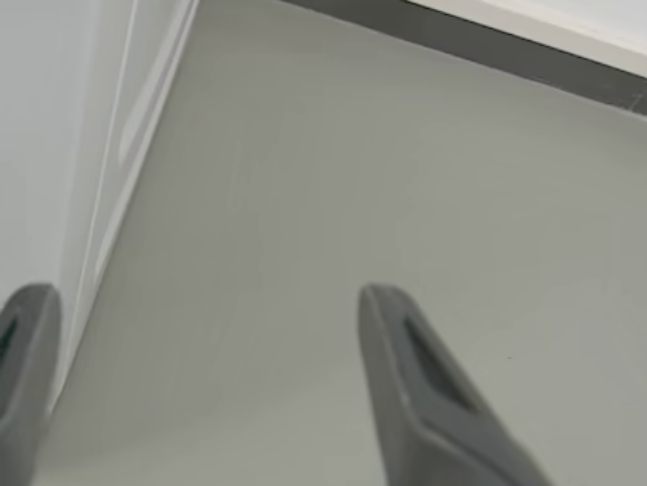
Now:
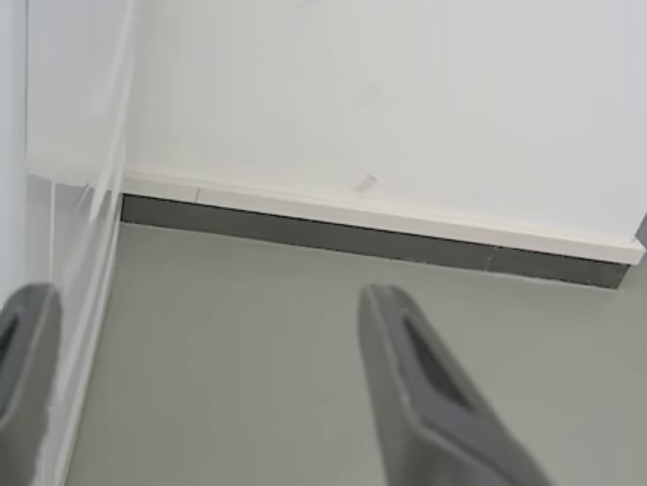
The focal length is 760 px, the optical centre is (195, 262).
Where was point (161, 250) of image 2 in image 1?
[248, 20]
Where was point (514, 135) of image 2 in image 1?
out of view
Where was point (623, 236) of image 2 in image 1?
out of view
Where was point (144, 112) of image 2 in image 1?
out of view
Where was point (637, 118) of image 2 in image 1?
out of view
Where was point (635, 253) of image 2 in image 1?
out of view
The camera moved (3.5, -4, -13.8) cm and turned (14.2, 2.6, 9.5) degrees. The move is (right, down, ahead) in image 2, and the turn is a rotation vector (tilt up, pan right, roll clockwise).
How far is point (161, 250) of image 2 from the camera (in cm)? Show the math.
Match in image 1: (248, 20)
Lens distortion: small
Without the rotation = (248, 20) rotated by (-14.2, -2.6, -9.5) degrees = (188, 213)
Shift in y = 213 − 250 = -37 px
Pixels from centre = 213 − 262 = -49 px
Depth = (focal length × move down − pixels from centre × move ahead) / shift = (760 × (-4) − (-49) × (-13.8)) / (-37) = (-3040 − 676.2) / (-37) = -3716.2 / (-37) = 100.4 cm
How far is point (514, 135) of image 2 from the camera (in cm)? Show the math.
Match in image 1: out of view, so can't triangulate
Depth by eye ≈ 91.6 cm
